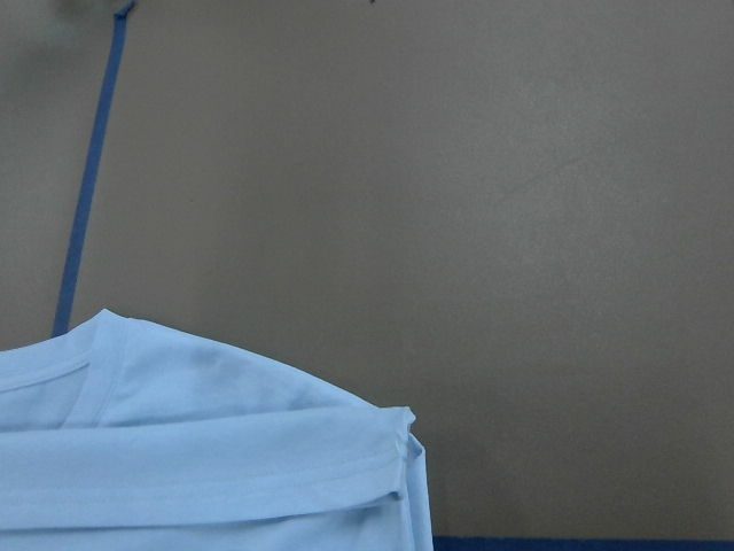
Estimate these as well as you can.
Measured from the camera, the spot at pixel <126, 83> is 368 millimeters away.
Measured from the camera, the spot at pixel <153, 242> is 320 millimeters away.
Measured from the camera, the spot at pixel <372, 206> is 301 millimeters away.
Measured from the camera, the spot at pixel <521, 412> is 250 millimeters away.
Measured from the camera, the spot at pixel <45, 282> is 324 millimeters away.
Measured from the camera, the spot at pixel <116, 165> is 345 millimeters away.
